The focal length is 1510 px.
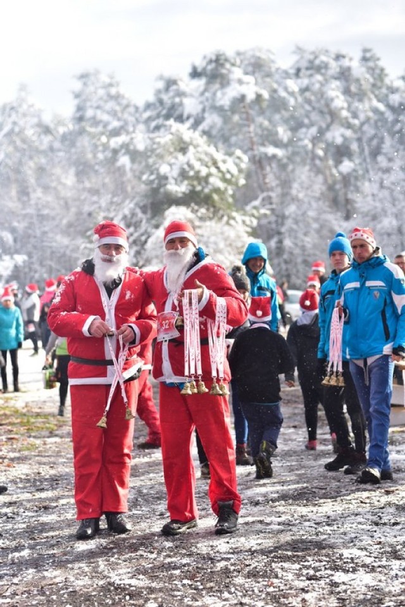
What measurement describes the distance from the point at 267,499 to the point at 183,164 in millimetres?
50840

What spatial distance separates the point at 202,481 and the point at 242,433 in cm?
161

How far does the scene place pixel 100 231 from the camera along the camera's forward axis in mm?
10504

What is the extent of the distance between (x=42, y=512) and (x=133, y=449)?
537 cm

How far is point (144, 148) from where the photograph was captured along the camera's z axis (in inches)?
2613

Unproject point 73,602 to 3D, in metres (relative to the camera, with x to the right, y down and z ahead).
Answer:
(-0.65, 1.51, 7.63)

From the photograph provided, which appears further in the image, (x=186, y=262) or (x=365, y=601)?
(x=186, y=262)

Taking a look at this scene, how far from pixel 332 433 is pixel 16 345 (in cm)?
1364

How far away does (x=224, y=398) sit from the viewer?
10048mm

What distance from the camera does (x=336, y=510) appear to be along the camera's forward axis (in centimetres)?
1058

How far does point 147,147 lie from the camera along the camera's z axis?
217 feet

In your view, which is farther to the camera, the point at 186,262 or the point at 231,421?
the point at 231,421

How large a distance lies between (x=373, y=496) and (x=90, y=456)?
2.41m

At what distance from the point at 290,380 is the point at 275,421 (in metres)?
0.73

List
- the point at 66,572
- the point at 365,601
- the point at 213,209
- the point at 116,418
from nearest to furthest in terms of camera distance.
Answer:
the point at 365,601 < the point at 66,572 < the point at 116,418 < the point at 213,209

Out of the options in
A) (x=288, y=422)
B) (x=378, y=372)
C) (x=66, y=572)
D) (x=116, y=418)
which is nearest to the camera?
(x=66, y=572)

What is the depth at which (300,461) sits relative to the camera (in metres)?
14.9

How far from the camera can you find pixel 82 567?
8.70m

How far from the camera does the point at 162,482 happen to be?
44.3 feet

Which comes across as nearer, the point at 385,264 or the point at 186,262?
the point at 186,262

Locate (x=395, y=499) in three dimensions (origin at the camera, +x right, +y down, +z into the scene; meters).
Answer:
(1.40, 1.42, 10.99)

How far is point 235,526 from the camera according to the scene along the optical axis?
9724 millimetres

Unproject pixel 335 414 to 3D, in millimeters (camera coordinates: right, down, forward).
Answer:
(1259, 1057, 14371)
